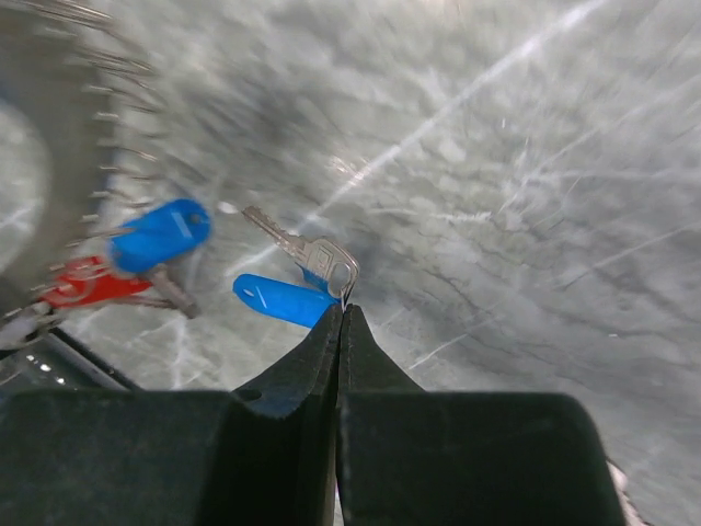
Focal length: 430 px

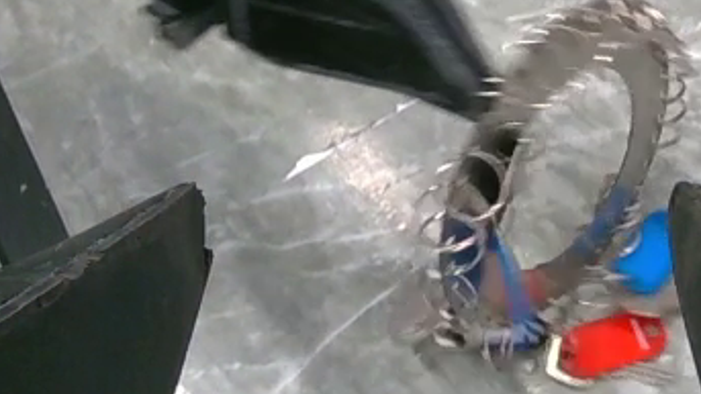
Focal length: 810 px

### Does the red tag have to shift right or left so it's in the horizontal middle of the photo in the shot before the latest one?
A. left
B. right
B

